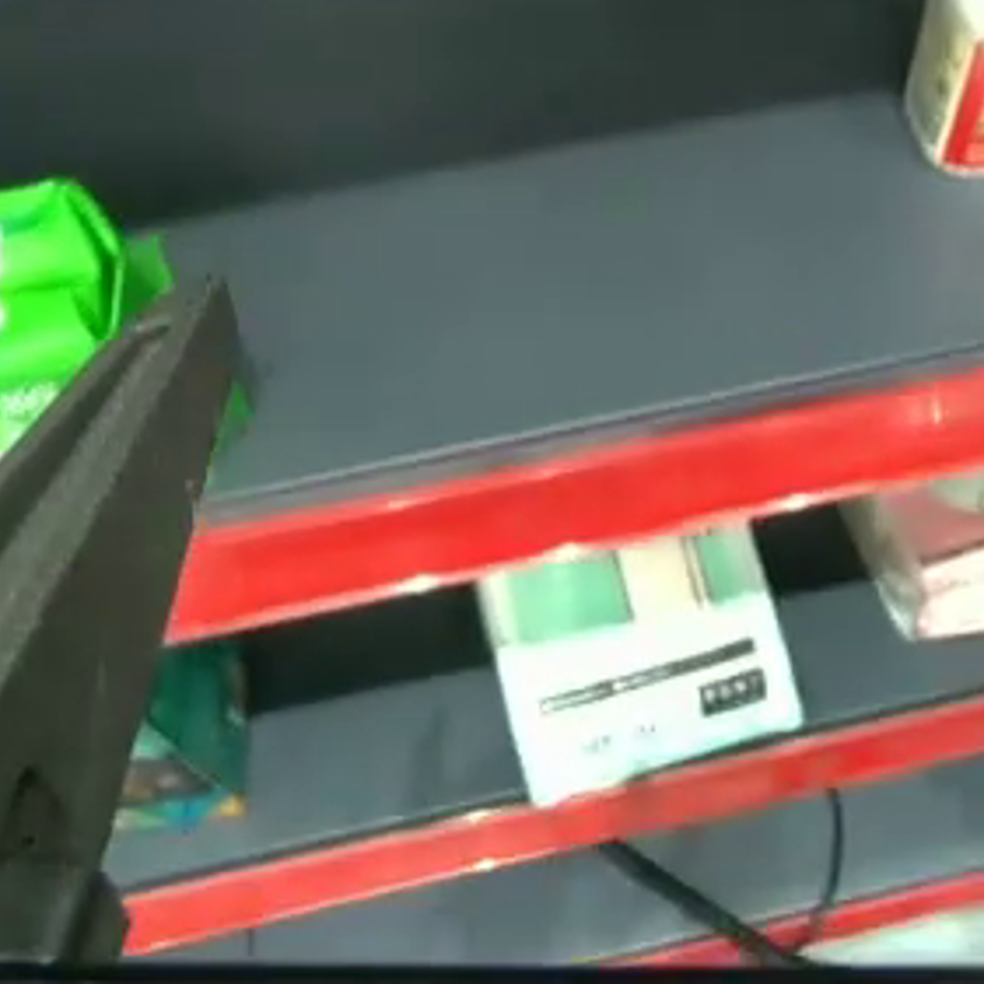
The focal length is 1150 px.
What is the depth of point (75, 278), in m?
0.29
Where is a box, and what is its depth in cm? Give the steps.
Location: (635, 632)
Endpoints: (505, 693), (777, 625)
Apparent size = √((777 - 505)² + (693 - 625)²) = 280 px
Real size ≈ 17.1 cm
Depth = focal length · real size / apparent size = 1150 · 17.1 / 280 = 70.2 cm
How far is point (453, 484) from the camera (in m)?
0.37
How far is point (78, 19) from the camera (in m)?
0.53
